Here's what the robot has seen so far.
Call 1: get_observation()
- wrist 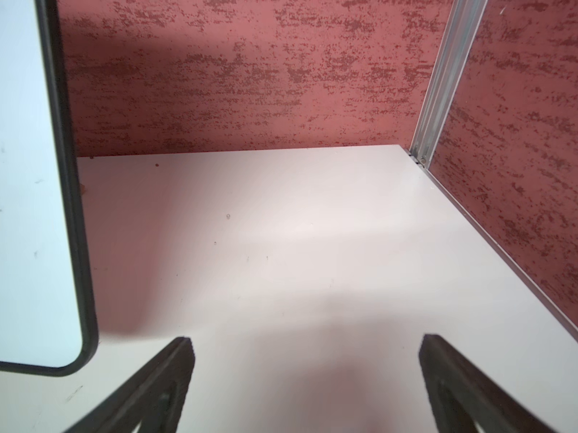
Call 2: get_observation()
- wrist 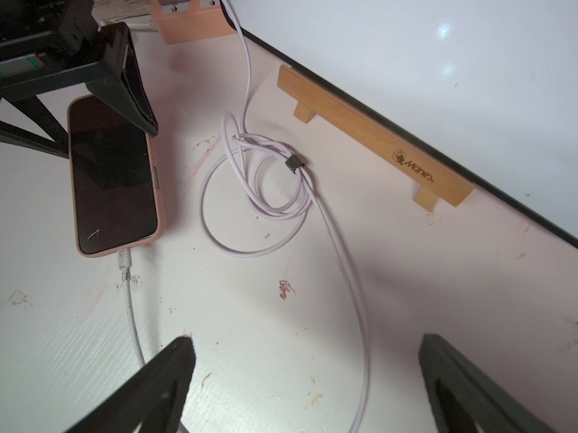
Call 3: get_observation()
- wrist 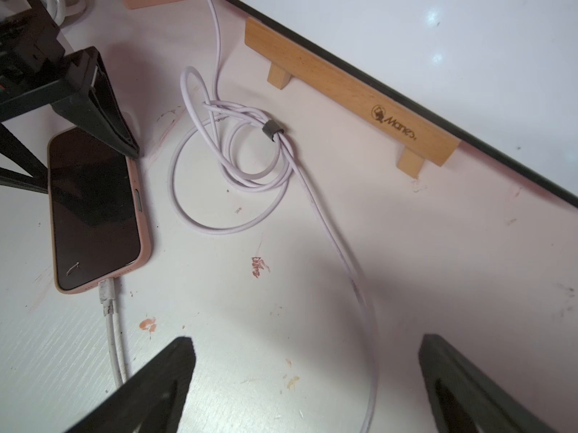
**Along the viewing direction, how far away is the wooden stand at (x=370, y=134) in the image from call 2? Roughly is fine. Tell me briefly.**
It's 8 in away.

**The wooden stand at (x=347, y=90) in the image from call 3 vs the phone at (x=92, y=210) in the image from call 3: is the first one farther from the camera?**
no

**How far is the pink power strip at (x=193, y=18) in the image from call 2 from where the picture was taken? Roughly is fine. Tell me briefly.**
It's about 13 in away.

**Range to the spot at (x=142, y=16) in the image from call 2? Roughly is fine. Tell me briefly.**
Close to 15 in.

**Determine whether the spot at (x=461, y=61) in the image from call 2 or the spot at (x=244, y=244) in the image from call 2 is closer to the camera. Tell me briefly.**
It looks like the spot at (x=461, y=61) in the image from call 2 is nearer.

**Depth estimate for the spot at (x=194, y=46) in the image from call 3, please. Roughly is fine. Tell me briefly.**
I'd say 11 in.

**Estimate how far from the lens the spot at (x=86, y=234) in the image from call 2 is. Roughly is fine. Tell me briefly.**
8 in or so.

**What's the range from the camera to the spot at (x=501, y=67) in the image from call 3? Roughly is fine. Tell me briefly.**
Around 5 in.

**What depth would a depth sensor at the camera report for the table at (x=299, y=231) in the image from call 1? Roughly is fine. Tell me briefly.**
11 in.

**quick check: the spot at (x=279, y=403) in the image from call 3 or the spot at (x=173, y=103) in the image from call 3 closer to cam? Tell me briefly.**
It looks like the spot at (x=279, y=403) in the image from call 3 is nearer.

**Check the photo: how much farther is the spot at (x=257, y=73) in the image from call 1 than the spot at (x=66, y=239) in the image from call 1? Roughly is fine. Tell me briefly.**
The spot at (x=257, y=73) in the image from call 1 is farther by 11 in.

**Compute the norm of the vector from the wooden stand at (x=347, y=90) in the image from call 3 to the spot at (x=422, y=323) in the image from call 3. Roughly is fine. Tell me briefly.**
About 7 in apart.

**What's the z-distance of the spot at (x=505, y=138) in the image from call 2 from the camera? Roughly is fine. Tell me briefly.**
It's roughly 6 in from the lens.

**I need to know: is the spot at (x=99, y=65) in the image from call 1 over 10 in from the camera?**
yes

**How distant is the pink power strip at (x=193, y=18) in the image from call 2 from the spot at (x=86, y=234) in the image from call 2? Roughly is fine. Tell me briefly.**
Around 11 in.

